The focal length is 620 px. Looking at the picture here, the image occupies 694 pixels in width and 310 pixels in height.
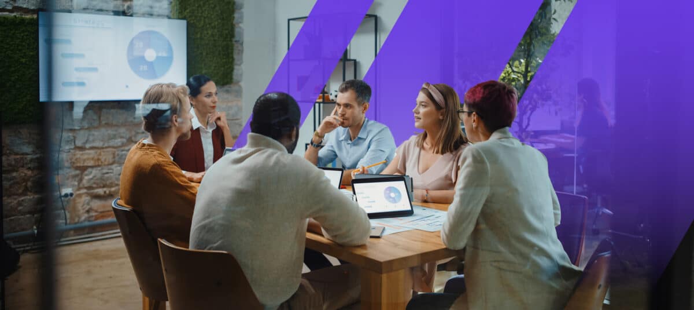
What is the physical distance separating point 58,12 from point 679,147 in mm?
2360

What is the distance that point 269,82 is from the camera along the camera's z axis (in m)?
2.15

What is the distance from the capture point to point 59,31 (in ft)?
8.04

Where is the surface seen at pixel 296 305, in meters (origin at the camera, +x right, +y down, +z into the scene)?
(-0.16, 0.48, 2.00)

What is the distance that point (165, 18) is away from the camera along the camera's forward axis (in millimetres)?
2266

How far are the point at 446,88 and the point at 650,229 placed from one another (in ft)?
3.05

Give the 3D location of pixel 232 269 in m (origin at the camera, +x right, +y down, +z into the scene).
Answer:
(-0.33, 0.33, 1.79)

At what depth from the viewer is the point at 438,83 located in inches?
81.8

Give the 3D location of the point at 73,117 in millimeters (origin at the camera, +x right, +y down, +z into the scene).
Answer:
(-1088, -149, 2471)

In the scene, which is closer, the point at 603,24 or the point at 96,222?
the point at 603,24

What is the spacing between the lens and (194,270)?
1.84 meters

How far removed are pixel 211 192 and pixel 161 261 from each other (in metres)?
0.52

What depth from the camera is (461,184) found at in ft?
6.06

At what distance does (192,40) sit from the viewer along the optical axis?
2.23 meters

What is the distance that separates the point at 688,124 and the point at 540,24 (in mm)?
645

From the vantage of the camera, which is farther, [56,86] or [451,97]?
[56,86]

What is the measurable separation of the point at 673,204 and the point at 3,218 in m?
2.64

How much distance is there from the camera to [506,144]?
73.1 inches

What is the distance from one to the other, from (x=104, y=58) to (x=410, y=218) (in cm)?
129

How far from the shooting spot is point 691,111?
213 centimetres

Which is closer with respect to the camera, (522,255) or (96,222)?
(522,255)
